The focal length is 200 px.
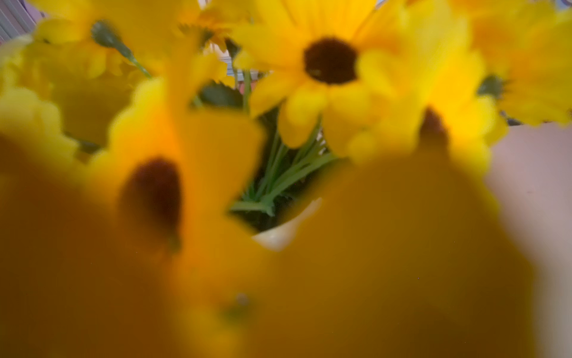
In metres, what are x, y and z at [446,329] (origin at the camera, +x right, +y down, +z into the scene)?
(0.050, 0.045, 0.063)

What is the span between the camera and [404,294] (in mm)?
64

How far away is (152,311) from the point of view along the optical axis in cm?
7.0

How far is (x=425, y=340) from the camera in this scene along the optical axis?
0.194 ft

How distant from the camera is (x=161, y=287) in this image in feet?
0.241

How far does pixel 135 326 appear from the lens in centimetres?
6.2

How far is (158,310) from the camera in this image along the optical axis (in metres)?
0.068

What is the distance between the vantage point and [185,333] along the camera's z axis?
6.7 centimetres

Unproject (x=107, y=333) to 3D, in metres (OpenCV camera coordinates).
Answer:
(-0.052, 0.042, 0.057)

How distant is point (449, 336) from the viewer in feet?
0.202

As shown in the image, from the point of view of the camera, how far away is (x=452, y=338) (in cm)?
6.1
